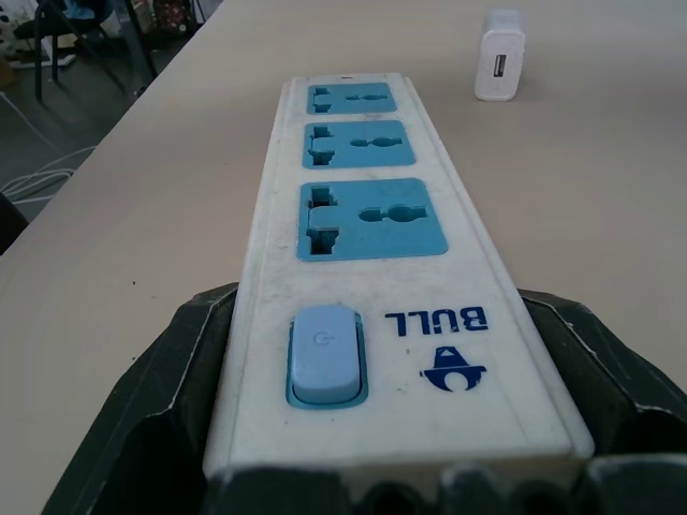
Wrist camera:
sensor-to-point at column 284, row 259 distance: 9.1 cm
the point at column 354, row 243 camera depth: 9.2 cm
viewer distance to the point at column 215, row 381: 7.1 cm
estimated depth of the point at column 293, row 104: 16.2 cm
sensor-to-point at column 320, row 181 distance: 11.4 cm
distance from camera to the point at column 604, row 354: 6.5 cm
viewer distance to the point at column 251, row 406: 6.5 cm
3D dist the point at column 604, row 354 to the point at column 293, row 104: 13.5 cm
